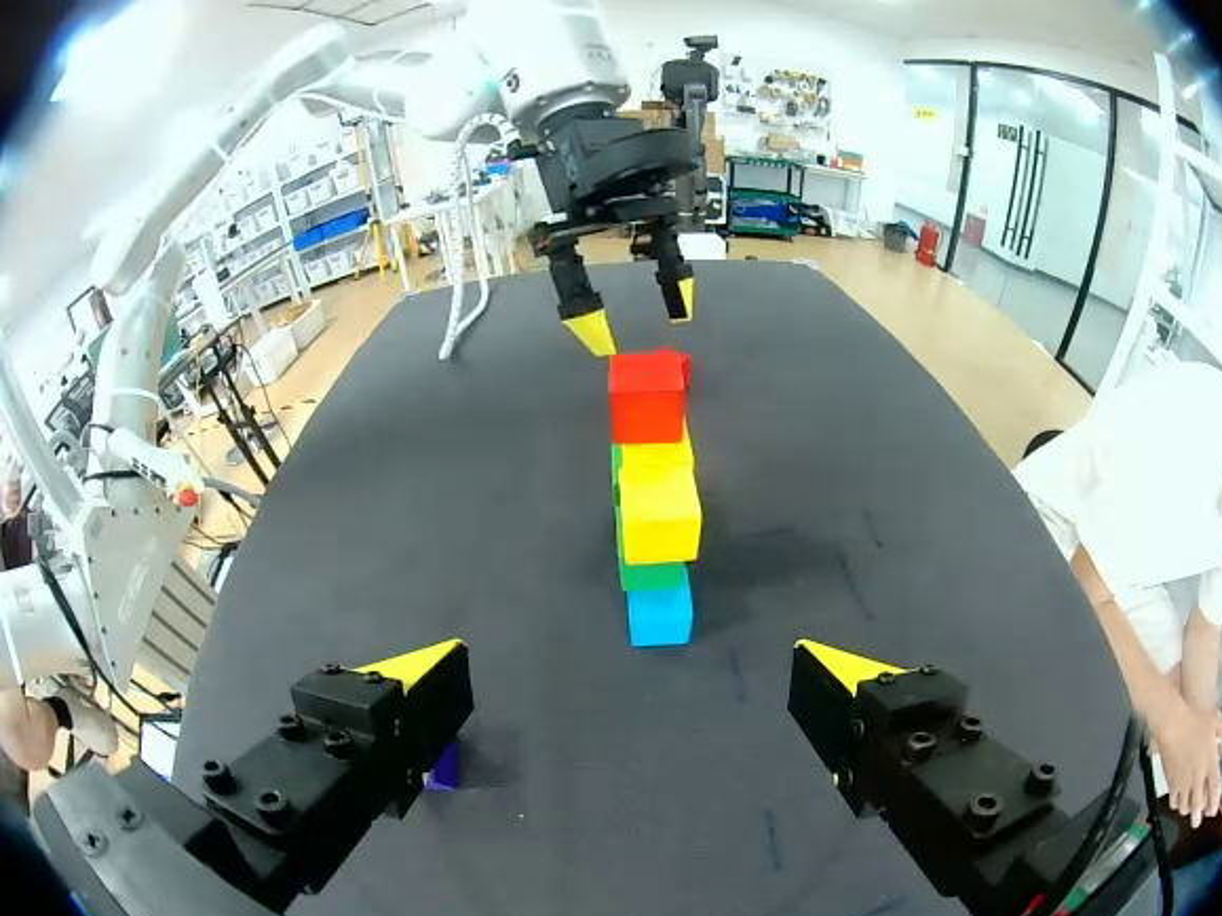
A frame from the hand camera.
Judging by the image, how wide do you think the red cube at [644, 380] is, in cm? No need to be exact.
3 cm.
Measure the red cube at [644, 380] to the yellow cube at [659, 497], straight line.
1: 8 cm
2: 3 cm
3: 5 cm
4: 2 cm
3
